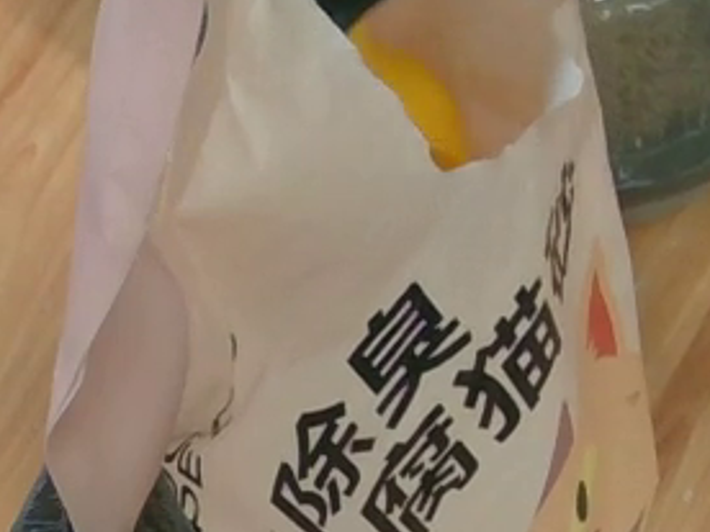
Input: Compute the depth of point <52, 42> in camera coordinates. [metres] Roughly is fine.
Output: Around 0.52m.
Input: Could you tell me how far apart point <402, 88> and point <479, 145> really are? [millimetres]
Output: Straight line: 20mm.
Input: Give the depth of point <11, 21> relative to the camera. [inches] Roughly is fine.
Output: Roughly 21in.
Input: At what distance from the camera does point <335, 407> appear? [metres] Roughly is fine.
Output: Around 0.18m.
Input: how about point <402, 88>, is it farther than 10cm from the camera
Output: Yes
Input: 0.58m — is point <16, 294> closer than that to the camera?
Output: Yes
